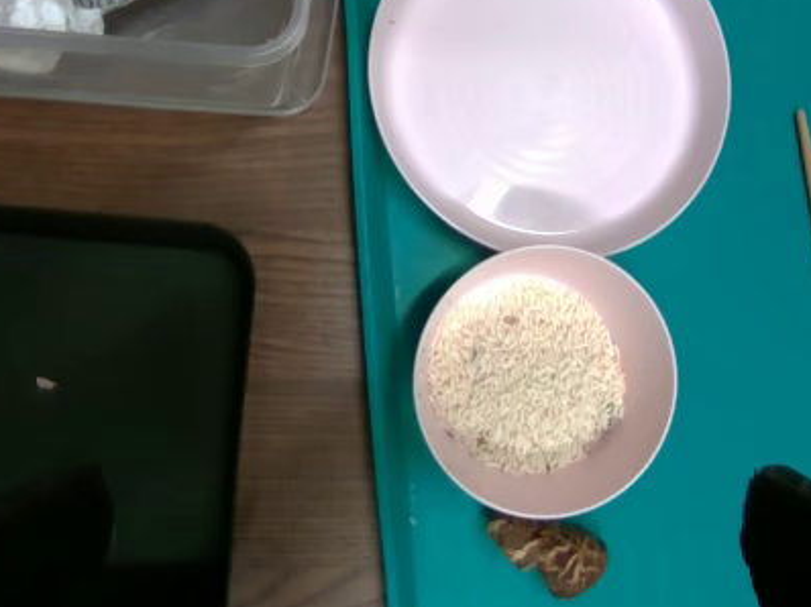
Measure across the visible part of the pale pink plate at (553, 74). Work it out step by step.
Real size ~ 18.6 cm
Edges: (369, 66), (727, 80)
Size in the image = sqrt((727 - 369)**2 + (80 - 66)**2) = 358 px
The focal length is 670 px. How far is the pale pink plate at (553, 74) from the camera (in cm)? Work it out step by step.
Distance = focal length * real size / size in the image = 670 * 18.6 / 358 = 34.8 cm
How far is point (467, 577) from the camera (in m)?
0.33
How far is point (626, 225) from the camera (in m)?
0.34
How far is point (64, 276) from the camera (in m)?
0.31
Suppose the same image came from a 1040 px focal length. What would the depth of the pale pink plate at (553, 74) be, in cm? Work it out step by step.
Distance = focal length * real size / size in the image = 1040 * 18.6 / 358 = 54.0 cm
